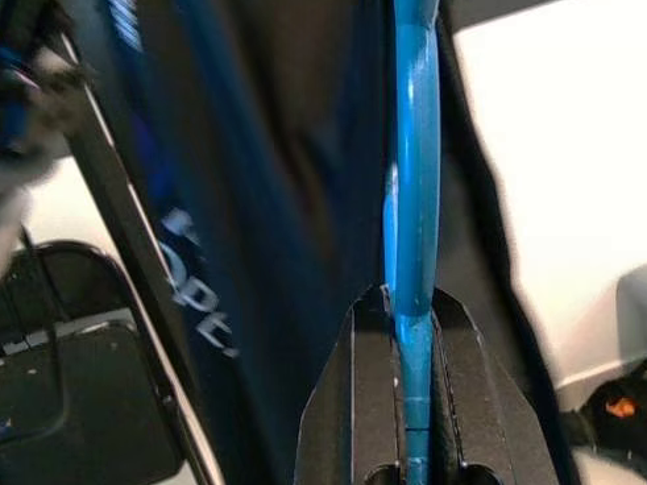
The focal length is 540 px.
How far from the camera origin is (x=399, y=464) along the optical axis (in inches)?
2.54

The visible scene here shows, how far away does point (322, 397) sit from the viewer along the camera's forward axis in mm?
74

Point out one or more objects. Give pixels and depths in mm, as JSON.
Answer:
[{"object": "blue bar", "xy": [414, 252], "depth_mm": 82}]

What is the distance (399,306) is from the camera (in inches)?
3.26

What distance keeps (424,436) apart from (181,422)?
3.736 ft

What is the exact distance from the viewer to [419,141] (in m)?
0.077

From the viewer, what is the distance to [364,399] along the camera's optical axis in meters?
0.071

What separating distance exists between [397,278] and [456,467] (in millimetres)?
29

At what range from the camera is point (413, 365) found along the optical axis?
0.079m

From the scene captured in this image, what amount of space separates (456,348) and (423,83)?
0.040 meters

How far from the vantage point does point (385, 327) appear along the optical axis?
3.18 inches

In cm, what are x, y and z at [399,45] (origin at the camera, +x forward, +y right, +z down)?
(7.6, 1.1, -2.9)

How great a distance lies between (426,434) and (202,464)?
3.812 feet

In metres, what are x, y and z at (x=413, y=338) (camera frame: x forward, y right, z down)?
(0.081, 0.014, 0.015)

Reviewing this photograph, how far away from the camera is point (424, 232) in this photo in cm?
8.1
